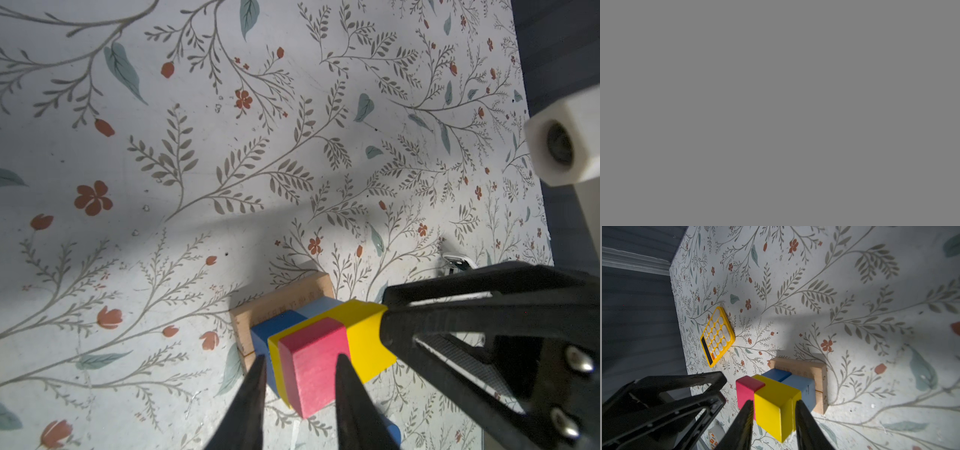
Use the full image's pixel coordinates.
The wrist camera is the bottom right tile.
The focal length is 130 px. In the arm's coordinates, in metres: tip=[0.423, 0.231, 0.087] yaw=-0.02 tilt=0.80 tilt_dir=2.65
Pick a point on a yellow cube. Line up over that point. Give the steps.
Yellow cube: at (774, 406)
Going straight down, the gripper lands at: (778, 402)
Offset right in the image ≈ 0.001 m
Offset up in the image ≈ 0.000 m
Image right, in the arm's axes = (cos(yaw), sin(yaw)) = (cos(-0.02), sin(-0.02)) = (1.000, -0.020)
Image up, in the arm's axes = (-sin(yaw), cos(yaw)) = (0.020, 1.000)
Move = offset right × image right + offset up × image up = 0.001 × (1.000, -0.020) + 0.000 × (0.020, 1.000) = (0.001, 0.000) m
Goal = tip + move = (0.423, 0.231) + (0.001, 0.000) = (0.424, 0.231) m
Length of the move = √(0.001² + 0.000²) = 0.001 m
Lined up before the move (within 0.02 m)? 0.001 < 0.02, so yes
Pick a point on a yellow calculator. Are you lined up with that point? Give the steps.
Yellow calculator: at (717, 336)
Going straight down, the gripper lands at: (778, 402)
Offset right in the image ≈ -0.221 m
Offset up in the image ≈ 0.023 m
Image right, in the arm's axes = (cos(yaw), sin(yaw)) = (cos(-0.02), sin(-0.02)) = (1.000, -0.020)
Image up, in the arm's axes = (-sin(yaw), cos(yaw)) = (0.020, 1.000)
Move = offset right × image right + offset up × image up = -0.221 × (1.000, -0.020) + 0.023 × (0.020, 1.000) = (-0.221, 0.027) m
Goal = tip + move = (0.423, 0.231) + (-0.221, 0.027) = (0.202, 0.258) m
Length of the move = √((-0.221)² + 0.027²) = 0.223 m
Lined up (within 0.02 m)? 0.223 ≥ 0.02, so no
